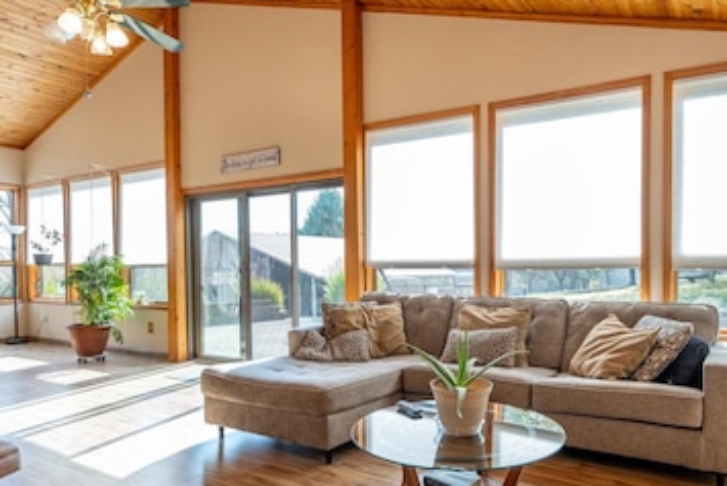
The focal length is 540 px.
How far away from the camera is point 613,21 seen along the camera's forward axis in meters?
3.81

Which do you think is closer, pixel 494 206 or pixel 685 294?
pixel 685 294

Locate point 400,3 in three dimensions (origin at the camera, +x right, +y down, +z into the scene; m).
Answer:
(0.37, -2.10, 4.89)

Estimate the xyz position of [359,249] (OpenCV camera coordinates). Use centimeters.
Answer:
(0, 7, 517)

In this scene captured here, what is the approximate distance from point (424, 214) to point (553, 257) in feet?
4.13

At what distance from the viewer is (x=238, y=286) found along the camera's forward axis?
644cm

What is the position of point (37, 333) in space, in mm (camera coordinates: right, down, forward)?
(-4764, 1392, 8794)

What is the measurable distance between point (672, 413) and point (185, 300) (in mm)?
5618

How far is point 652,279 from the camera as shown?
3.62 meters

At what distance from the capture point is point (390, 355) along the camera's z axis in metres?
4.05

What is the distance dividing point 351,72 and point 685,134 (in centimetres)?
298

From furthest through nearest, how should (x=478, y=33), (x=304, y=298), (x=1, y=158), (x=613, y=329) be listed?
1. (x=1, y=158)
2. (x=304, y=298)
3. (x=478, y=33)
4. (x=613, y=329)

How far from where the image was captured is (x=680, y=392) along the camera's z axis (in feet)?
8.28

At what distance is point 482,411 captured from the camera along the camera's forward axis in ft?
6.82

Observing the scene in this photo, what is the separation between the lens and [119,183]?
25.0ft

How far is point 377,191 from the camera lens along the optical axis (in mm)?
5193

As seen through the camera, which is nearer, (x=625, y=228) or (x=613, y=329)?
(x=613, y=329)

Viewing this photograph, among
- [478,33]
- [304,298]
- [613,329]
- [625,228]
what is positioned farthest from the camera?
[304,298]

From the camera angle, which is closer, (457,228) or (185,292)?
(457,228)

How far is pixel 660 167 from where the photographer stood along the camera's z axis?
359 centimetres

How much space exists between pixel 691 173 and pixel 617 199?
20.6 inches

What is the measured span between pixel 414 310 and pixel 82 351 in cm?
444

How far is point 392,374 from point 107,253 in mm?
5553
